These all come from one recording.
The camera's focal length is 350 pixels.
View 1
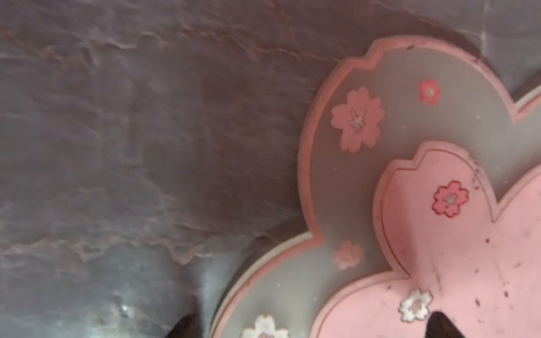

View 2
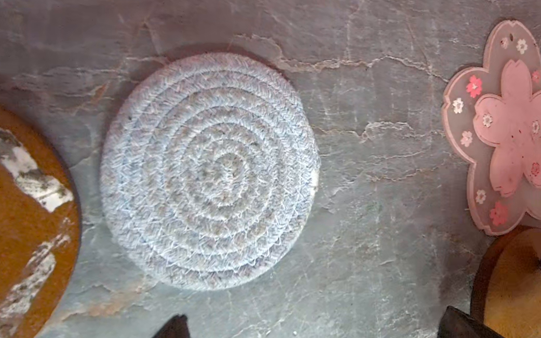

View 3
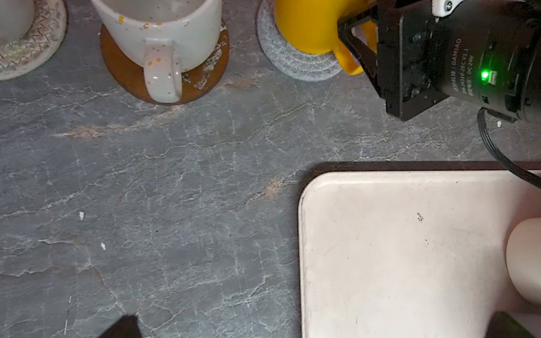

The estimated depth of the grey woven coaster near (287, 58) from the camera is 34 cm.
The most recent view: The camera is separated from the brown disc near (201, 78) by 32 cm.
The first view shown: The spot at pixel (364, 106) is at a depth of 9 cm.
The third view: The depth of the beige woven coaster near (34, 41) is 31 cm.
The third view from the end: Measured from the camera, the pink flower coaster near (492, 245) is 10 cm away.
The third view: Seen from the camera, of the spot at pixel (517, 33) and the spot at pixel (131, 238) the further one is the spot at pixel (131, 238).
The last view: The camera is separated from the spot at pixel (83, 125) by 32 cm.
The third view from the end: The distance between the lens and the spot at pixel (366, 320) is 11 cm.
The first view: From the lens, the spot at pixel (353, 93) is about 9 cm away.
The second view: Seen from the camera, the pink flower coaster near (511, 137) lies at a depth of 25 cm.
